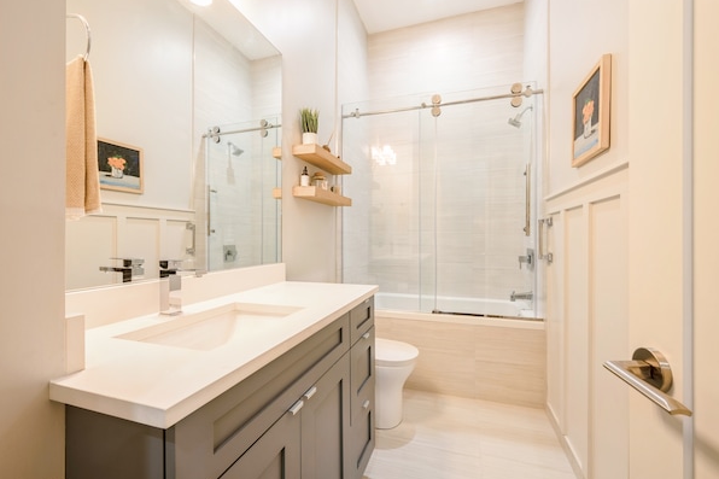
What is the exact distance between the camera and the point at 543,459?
5.37 feet

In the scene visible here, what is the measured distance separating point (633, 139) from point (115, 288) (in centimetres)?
128

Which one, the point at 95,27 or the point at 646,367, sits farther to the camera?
the point at 95,27

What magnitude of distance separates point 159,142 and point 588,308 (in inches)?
68.8

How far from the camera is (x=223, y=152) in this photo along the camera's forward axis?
138 centimetres

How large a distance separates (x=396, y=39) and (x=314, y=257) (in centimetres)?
264

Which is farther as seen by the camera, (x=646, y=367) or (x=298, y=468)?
(x=298, y=468)

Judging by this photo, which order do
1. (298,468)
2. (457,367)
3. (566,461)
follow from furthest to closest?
(457,367), (566,461), (298,468)

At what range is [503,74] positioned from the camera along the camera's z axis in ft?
10.1

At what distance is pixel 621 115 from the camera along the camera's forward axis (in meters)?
1.08

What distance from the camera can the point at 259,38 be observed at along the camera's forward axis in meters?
1.62

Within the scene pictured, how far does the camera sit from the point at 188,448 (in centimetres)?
53

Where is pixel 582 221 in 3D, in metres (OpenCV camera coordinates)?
(0.97, -0.08, 1.41)

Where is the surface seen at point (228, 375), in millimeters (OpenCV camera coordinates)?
(-241, 251, 592)

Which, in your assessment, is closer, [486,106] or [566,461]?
[566,461]

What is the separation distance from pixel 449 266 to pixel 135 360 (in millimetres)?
2728

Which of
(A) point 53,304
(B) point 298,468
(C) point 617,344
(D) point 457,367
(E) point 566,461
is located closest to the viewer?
(A) point 53,304

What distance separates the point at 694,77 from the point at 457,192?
8.84 feet

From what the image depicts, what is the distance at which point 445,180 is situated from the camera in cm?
305

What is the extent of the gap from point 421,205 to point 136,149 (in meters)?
2.48

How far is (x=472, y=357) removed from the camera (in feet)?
7.44

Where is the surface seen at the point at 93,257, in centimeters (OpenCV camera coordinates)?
(-75, 5, 90)

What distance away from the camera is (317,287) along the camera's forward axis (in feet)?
5.19
